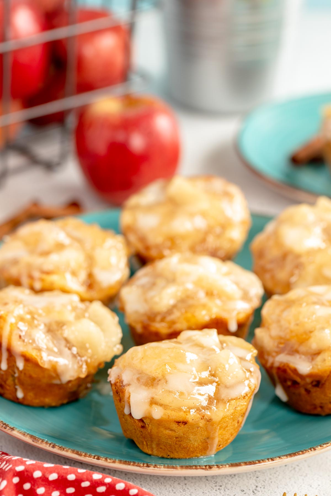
Query: The cinnamon stick @ (309,151) vs point (269,270): how much deeper into the scene is the first? Answer in a sentence.
Result: That's about 17.2 cm.
Query: The red apple @ (127,145) vs the glazed muffin @ (185,393): how much deeper into the scene is the first? Answer in a sentence.
Result: That's about 23.3 cm.
Query: Point (88,64) vs point (244,357): how much deeper into the scene is the first? Answer in a sentence.
Result: That's about 27.5 cm.
Query: What's the 3D distance the glazed muffin @ (185,393) to the cinnamon stick @ (309,151)? Tell me briefly.
Result: About 32.4 cm, straight-line.
Query: Distance of point (191,352) from the lens? Answer in a sentence.
Result: It's about 48.2 cm away.
